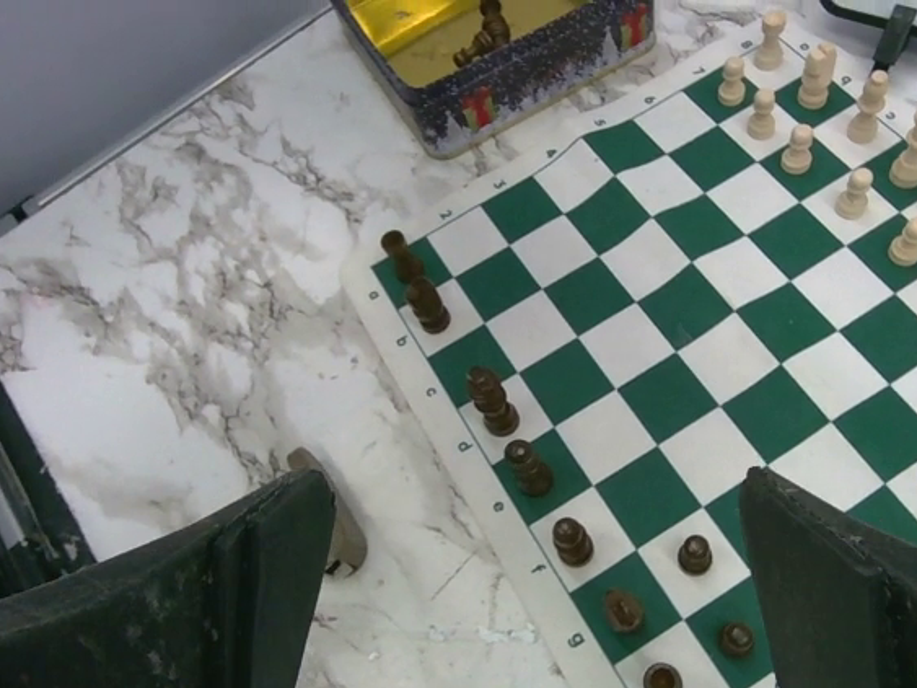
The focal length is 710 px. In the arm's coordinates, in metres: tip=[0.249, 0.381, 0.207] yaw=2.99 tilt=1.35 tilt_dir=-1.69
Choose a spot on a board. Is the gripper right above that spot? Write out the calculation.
Board: pixel (704, 330)
Where the gripper would land: (602, 630)
Error right in the picture ~ 0.057 m
Error up in the picture ~ 0.147 m
Picture right, in the arm's axes = (cos(yaw), sin(yaw)) = (cos(2.99), sin(2.99)) = (-0.989, 0.151)
Picture up, in the arm's axes = (-sin(yaw), cos(yaw)) = (-0.151, -0.989)
Move = error right * picture right + error up * picture up = 0.057 * (-0.989, 0.151) + 0.147 * (-0.151, -0.989) = (-0.079, -0.137) m
Goal = tip + move = (0.249, 0.381) + (-0.079, -0.137) = (0.170, 0.244) m
Length of the move = sqrt((-0.079)**2 + (-0.137)**2) = 0.158 m
Lined up (within 0.02 m)? 0.158 >= 0.02, so no
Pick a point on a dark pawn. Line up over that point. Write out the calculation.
Dark pawn: pixel (484, 383)
Where the gripper would land: (602, 630)
Error right in the picture ~ -0.045 m
Error up in the picture ~ 0.098 m
Picture right, in the arm's axes = (cos(yaw), sin(yaw)) = (cos(2.99), sin(2.99)) = (-0.989, 0.151)
Picture up, in the arm's axes = (-sin(yaw), cos(yaw)) = (-0.151, -0.989)
Move = error right * picture right + error up * picture up = -0.045 * (-0.989, 0.151) + 0.098 * (-0.151, -0.989) = (0.030, -0.104) m
Goal = tip + move = (0.249, 0.381) + (0.030, -0.104) = (0.279, 0.277) m
Length of the move = sqrt(0.030**2 + (-0.104)**2) = 0.108 m
Lined up already (within 0.02 m)? 0.108 >= 0.02, so no
